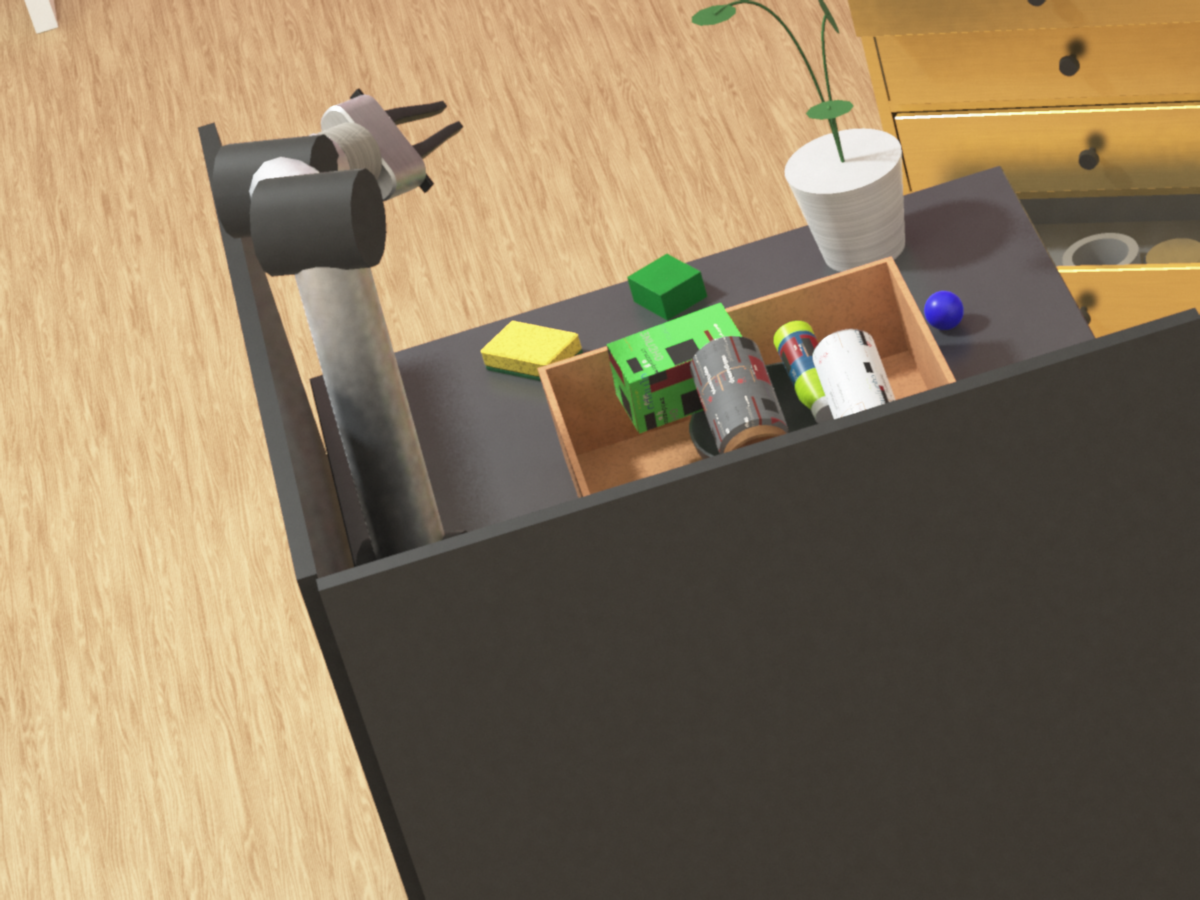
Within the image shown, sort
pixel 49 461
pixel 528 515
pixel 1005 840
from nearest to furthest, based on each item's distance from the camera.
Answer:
pixel 528 515 < pixel 1005 840 < pixel 49 461

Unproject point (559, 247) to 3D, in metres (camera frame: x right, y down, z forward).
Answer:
(-0.061, -0.303, 6.488)

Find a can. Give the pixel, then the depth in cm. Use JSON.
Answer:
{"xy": [851, 372], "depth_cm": 447.4}

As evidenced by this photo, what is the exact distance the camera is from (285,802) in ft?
18.134

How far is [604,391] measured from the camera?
4.685 metres

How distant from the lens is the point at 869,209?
4832mm

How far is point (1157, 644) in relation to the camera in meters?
4.209

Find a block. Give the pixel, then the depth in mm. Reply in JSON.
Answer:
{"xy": [667, 286], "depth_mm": 4899}

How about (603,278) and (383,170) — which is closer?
(383,170)

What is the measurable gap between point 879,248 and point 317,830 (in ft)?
3.732

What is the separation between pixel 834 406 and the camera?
14.688 feet

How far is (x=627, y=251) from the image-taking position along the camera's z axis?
6432 mm

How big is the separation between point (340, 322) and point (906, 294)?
683 mm

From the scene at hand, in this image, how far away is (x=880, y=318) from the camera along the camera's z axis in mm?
4704

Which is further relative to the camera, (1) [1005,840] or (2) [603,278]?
(2) [603,278]

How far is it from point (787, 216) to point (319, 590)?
8.212 feet

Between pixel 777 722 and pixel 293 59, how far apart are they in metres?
3.221

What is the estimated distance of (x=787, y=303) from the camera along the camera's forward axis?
467.2 cm

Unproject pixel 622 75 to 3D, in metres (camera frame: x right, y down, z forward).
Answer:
(0.036, -0.593, 6.875)
